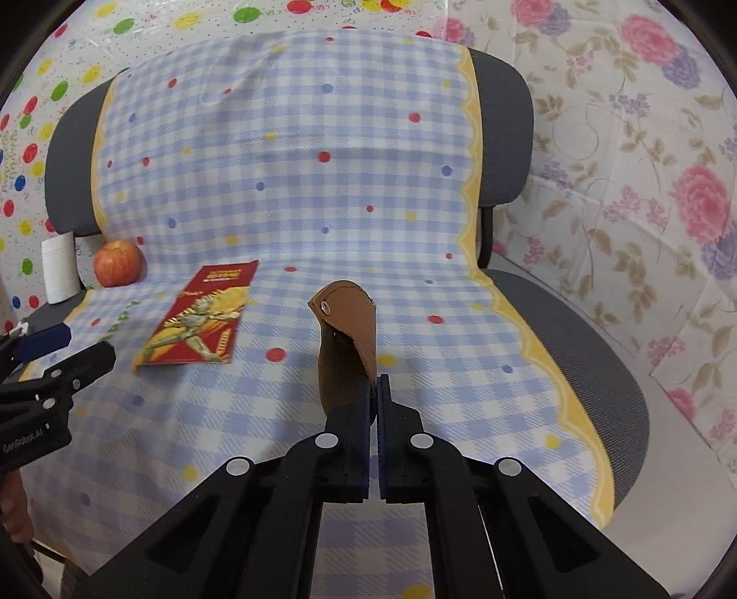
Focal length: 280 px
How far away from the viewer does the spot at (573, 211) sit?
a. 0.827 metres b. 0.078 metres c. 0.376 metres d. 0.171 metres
c

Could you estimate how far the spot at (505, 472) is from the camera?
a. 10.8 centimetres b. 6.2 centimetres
b

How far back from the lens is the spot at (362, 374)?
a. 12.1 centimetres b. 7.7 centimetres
a

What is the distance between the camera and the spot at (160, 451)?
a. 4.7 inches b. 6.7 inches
a

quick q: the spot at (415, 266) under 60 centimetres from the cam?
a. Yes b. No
a

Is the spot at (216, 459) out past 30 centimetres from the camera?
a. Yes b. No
b

